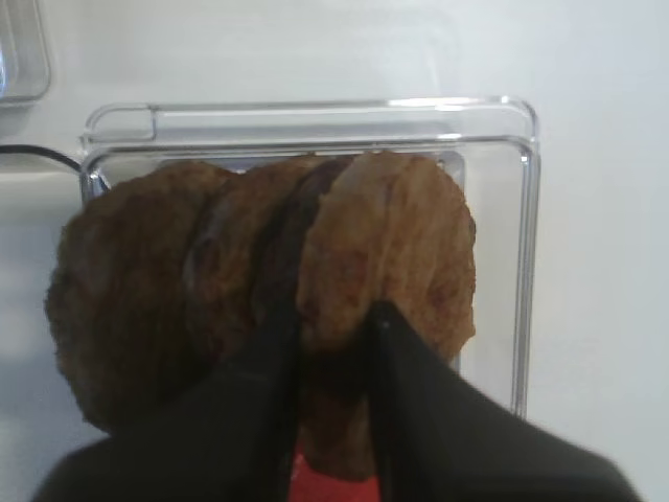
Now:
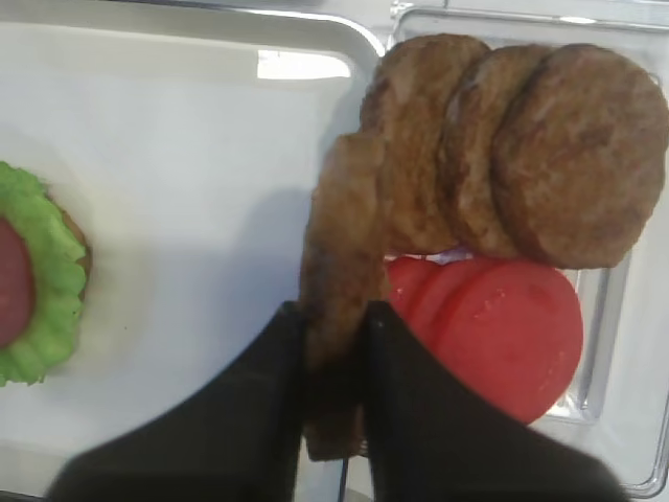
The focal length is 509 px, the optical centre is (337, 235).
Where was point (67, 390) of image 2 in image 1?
out of view
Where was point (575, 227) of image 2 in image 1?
hidden
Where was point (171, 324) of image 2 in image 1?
out of view
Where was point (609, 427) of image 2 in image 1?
out of view
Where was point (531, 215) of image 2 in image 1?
hidden
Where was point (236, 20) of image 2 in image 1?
out of view
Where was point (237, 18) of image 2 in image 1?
out of view
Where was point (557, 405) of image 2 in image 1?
out of view
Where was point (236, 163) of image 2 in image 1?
out of view
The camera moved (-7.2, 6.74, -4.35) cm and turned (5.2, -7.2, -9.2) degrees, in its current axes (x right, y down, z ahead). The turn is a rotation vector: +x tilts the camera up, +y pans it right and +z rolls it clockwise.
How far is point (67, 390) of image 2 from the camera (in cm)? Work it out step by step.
Same point in image 1: out of view, so can't triangulate
Estimated depth: about 28.3 cm
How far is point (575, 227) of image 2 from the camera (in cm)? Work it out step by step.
Same point in image 1: hidden, so can't triangulate
Estimated depth: about 21.1 cm
